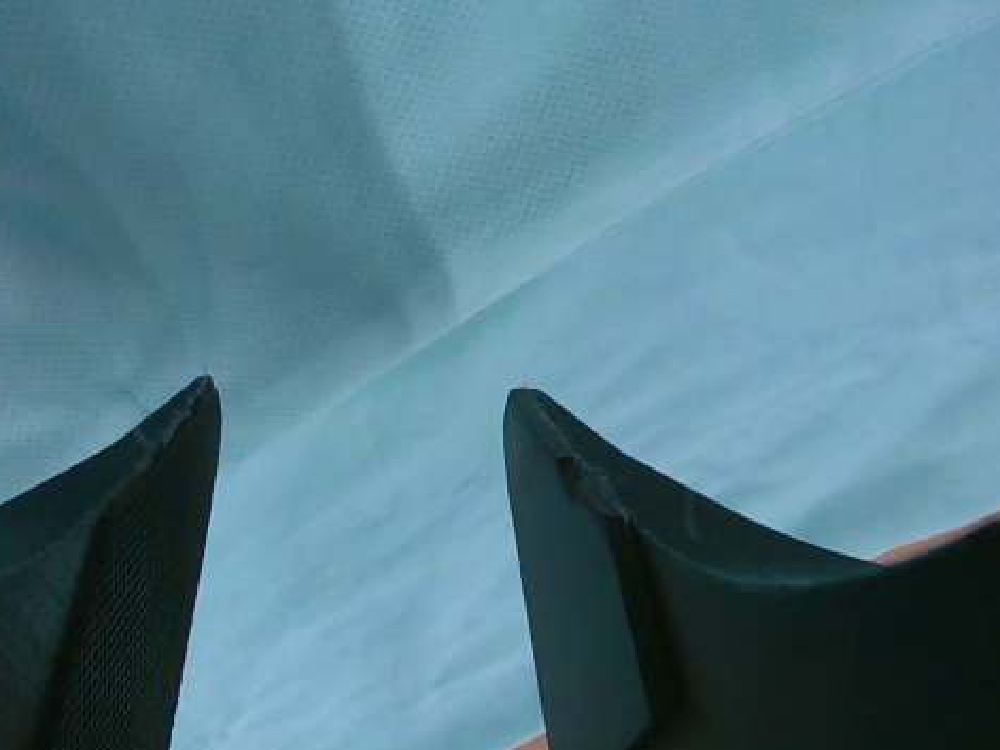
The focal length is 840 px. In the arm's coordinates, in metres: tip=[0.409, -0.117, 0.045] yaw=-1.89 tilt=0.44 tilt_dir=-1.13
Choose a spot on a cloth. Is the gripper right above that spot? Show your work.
Cloth: at (376, 103)
Where the gripper would land: (320, 304)
Offset right in the image ~ 0.012 m
Offset up in the image ~ 0.043 m
Image right, in the arm's axes = (cos(yaw), sin(yaw)) = (cos(-1.89), sin(-1.89)) = (-0.314, -0.949)
Image up, in the arm's axes = (-sin(yaw), cos(yaw)) = (0.949, -0.314)
Move = offset right * image right + offset up * image up = 0.012 * (-0.314, -0.949) + 0.043 * (0.949, -0.314) = (0.037, -0.025) m
Goal = tip + move = (0.409, -0.117) + (0.037, -0.025) = (0.446, -0.142) m
Length of the move = sqrt(0.037**2 + (-0.025)**2) = 0.045 m
Lined up (within 0.02 m)? 0.045 >= 0.02, so no
